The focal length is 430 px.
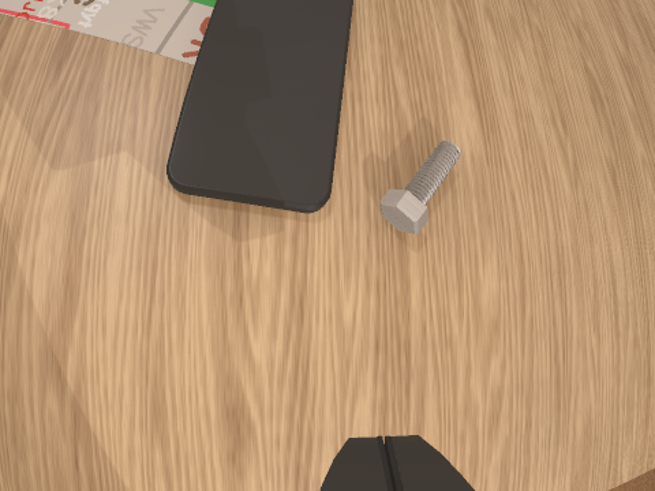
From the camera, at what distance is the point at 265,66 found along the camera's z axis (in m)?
0.18

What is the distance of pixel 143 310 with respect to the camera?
157 millimetres

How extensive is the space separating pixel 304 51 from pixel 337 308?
0.390 feet

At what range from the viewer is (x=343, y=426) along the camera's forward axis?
165 millimetres

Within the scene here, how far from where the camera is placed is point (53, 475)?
0.13 metres

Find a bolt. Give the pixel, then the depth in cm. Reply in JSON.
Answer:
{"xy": [411, 202], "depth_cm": 17.0}

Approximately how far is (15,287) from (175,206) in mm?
79

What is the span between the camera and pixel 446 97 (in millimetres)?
208

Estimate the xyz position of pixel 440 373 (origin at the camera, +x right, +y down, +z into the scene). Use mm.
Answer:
(50, 56, 178)

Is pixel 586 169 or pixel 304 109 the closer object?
pixel 304 109

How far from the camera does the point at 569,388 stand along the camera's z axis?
0.630ft

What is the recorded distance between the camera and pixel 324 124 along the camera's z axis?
180 mm

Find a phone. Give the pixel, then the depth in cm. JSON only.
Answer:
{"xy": [265, 104], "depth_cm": 17.6}

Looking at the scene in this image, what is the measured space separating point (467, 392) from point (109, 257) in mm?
166

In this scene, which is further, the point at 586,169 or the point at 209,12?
the point at 586,169

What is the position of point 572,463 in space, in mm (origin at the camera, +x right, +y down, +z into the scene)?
(133, 118, 184)

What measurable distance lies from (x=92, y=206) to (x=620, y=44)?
1.266ft

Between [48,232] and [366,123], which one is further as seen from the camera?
[366,123]

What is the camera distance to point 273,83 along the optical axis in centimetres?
17.9
